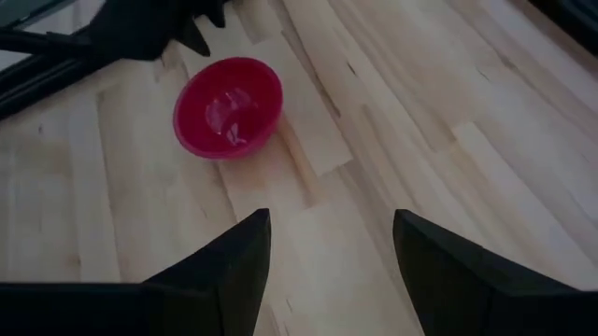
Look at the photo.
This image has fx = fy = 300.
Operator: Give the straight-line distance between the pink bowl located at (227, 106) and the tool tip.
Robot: 28.3 cm
